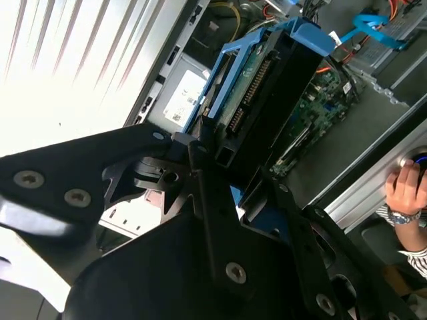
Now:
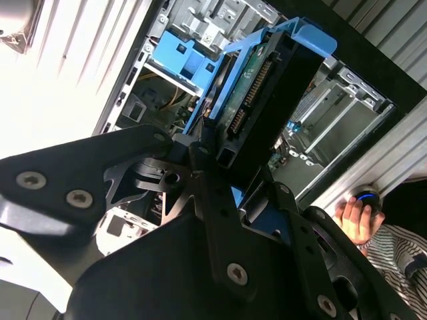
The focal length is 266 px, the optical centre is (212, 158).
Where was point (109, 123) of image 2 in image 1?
[177, 46]
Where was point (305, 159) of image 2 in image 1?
[390, 95]
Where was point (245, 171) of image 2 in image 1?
moved
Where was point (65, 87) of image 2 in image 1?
[108, 28]
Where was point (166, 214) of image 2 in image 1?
on the gripper
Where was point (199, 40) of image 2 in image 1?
out of view
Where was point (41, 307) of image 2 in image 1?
hidden
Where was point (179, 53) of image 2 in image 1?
out of view
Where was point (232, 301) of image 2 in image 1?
on the gripper
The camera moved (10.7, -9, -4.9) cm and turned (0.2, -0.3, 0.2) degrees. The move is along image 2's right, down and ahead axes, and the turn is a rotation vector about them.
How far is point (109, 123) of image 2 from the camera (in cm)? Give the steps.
Match in image 1: (177, 46)
Lens distortion: small
With the camera's turn undone = (177, 46) rotated by (-0.2, 0.3, -0.2) degrees = (178, 47)
Parallax in y = 47 - 123 = -76 px
Pixels from centre = 47 - 158 = -111 px
Depth = (focal length * move down - pixels from centre * move ahead) / parallax = (266 * (-9) - (-111) * (-4.9)) / (-76) = (-2394 - 543.9) / (-76) = -2937.9 / (-76) = 38.7 cm
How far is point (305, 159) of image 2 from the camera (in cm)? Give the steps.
Match in image 1: (390, 95)
Lens distortion: small
With the camera's turn undone = (390, 95) rotated by (-0.2, 0.3, -0.2) degrees = (392, 95)
Parallax in x = 392 - 305 = 87 px
Pixels from centre = 392 - 212 = 180 px
Depth = (focal length * move right - pixels from centre * move ahead) / parallax = (266 * 10.7 - 180 * (-4.9)) / 87 = (2846.2 - (-882)) / 87 = 3728.2 / 87 = 42.9 cm
